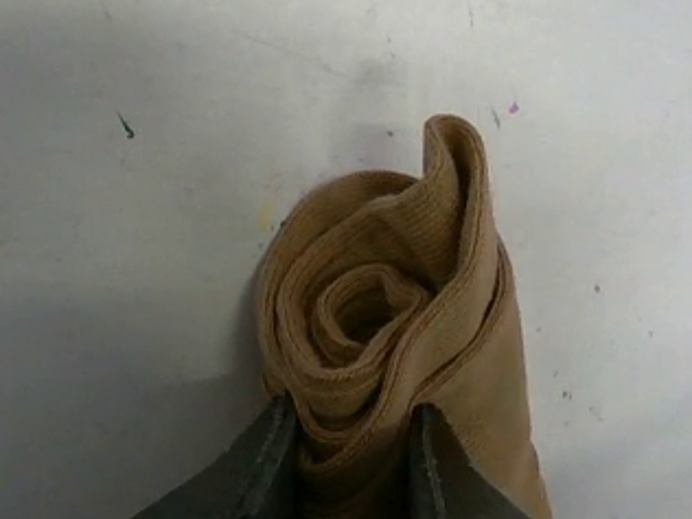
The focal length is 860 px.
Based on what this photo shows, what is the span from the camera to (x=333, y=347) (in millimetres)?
143

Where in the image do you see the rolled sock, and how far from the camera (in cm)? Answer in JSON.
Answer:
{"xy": [393, 312], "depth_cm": 15.1}

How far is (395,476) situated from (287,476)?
0.038 m

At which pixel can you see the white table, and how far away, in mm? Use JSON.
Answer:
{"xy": [25, 53], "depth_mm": 128}

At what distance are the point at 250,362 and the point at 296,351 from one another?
24mm

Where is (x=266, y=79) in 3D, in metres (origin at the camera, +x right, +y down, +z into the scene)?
(-0.014, -0.032, 0.156)

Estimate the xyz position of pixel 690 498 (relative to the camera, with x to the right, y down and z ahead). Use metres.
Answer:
(0.132, 0.091, 0.314)

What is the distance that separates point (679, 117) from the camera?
0.844 feet

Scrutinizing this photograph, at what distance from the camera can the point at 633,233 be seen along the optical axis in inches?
9.87

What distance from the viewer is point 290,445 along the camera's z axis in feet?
0.383

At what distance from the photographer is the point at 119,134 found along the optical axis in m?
0.139

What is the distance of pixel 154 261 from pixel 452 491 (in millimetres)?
71

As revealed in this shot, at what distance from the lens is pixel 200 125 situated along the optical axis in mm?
149

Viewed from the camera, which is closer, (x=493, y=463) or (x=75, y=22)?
(x=75, y=22)

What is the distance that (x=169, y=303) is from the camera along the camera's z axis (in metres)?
0.150

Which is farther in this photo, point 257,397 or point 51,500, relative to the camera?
point 257,397

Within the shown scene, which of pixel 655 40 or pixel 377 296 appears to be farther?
pixel 655 40

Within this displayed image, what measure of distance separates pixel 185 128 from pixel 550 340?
12.6 centimetres

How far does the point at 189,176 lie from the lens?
0.488ft
